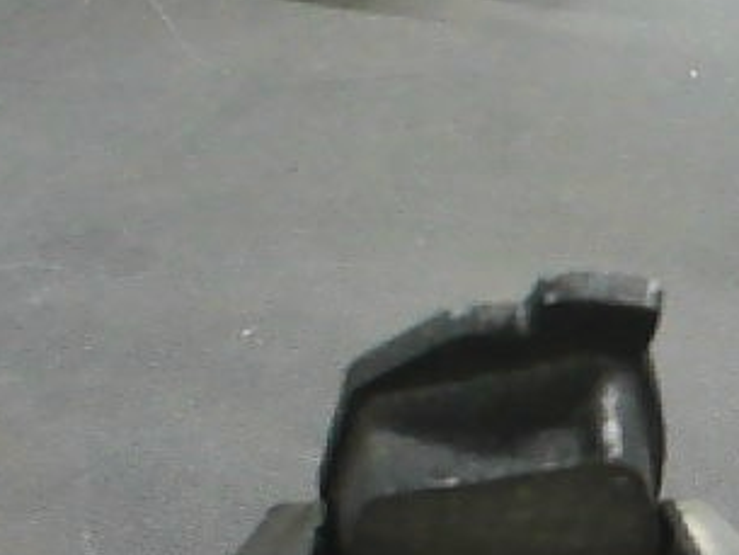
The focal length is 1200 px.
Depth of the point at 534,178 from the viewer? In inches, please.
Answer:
30.0 inches.
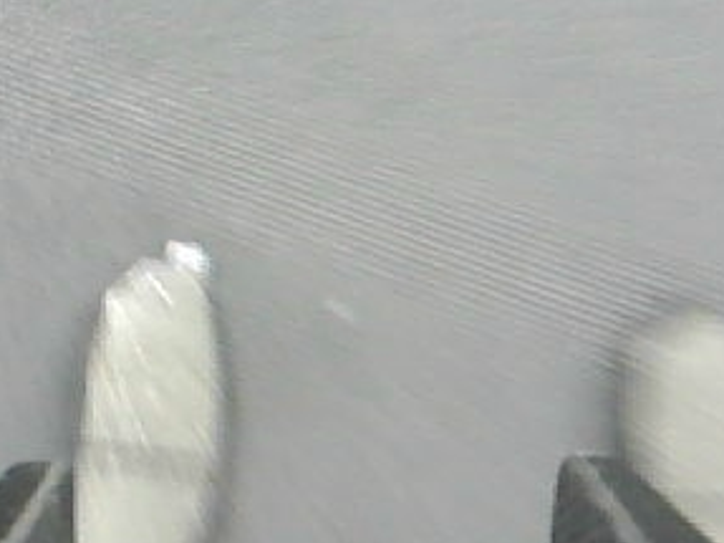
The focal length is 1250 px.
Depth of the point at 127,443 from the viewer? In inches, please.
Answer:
12.7 inches.
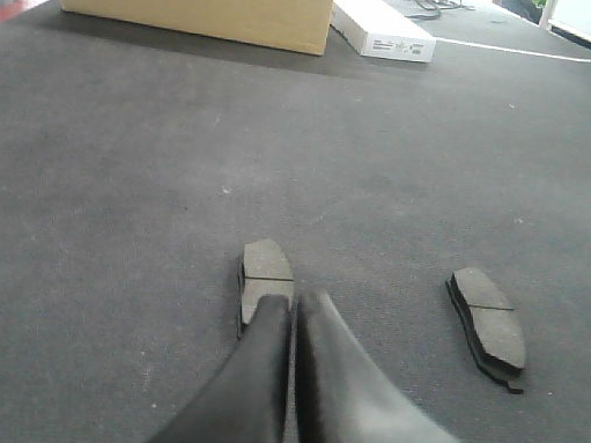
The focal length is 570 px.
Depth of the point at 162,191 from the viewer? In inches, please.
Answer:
19.6 inches.
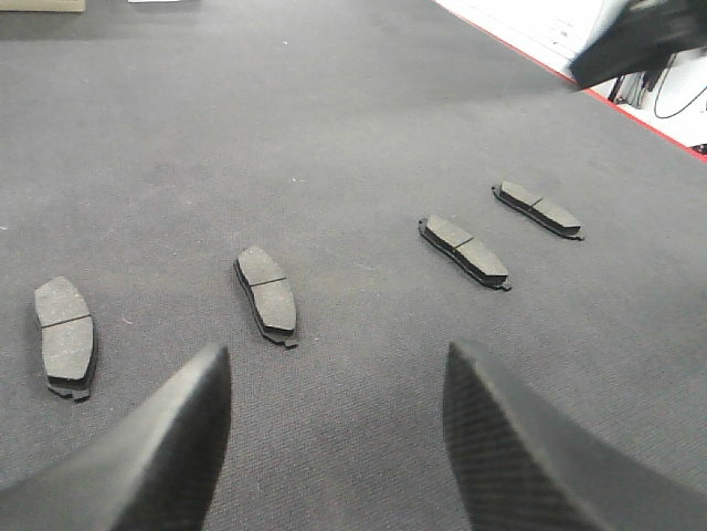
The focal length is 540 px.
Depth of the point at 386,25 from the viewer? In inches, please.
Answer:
43.0 inches.
